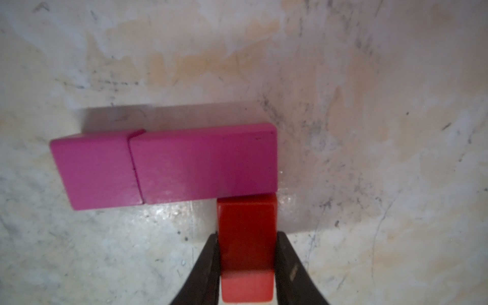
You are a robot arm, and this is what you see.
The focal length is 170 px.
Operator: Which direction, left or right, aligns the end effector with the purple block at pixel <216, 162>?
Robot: left
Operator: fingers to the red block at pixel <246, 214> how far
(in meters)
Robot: 0.026 m
